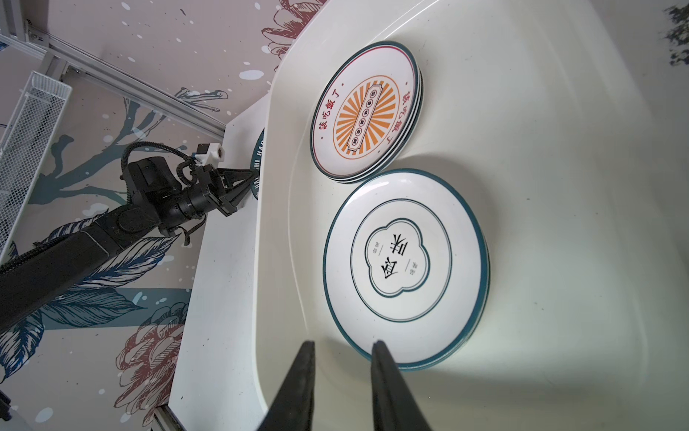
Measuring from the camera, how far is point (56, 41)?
20.56 inches

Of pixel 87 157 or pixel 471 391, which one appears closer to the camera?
pixel 471 391

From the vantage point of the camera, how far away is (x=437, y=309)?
0.742 ft

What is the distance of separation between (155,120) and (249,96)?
0.904 feet

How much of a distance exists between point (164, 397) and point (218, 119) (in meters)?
0.730

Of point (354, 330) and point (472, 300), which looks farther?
point (354, 330)

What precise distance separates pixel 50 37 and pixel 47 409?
722mm

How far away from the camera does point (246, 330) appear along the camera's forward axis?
0.447m

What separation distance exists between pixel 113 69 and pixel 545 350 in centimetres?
91.6

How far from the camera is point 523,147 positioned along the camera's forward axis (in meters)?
0.219

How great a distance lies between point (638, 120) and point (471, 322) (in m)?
0.177

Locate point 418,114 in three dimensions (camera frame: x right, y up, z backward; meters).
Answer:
(0.083, 0.106, -0.278)

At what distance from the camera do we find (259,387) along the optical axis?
0.861 ft

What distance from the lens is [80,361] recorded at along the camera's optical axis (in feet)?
1.788

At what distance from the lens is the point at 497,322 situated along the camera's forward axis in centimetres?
20.8

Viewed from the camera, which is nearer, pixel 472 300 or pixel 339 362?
pixel 472 300

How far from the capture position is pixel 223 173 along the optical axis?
49.6 cm

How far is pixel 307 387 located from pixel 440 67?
328 mm

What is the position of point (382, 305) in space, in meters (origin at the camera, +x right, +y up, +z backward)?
(0.041, -0.090, -0.269)

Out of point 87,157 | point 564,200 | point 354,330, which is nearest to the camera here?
point 564,200

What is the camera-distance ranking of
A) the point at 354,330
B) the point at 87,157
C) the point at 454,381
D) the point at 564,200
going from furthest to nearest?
the point at 87,157
the point at 354,330
the point at 454,381
the point at 564,200

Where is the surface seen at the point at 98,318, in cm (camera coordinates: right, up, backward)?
(-56.3, -22.1, -57.0)

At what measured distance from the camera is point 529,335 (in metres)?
0.191
